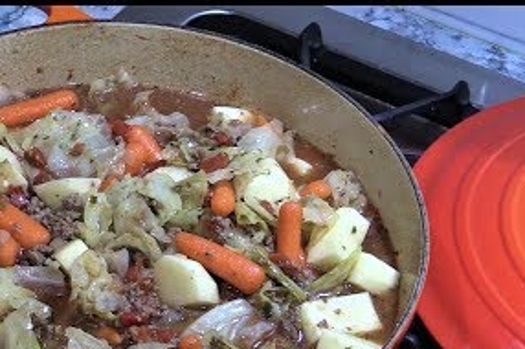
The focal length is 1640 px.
Question: Estimate the real-world distance between the potato chunk at x=340, y=316 and the carrot slice at x=4, y=215.
Answer: Around 0.170 m.

Question: Can you tell how far the potato chunk at x=340, y=316 is from the camera?
Answer: Its depth is about 0.767 m.

Question: Say the depth of the spot at pixel x=261, y=315.
Answer: Around 0.772 m.

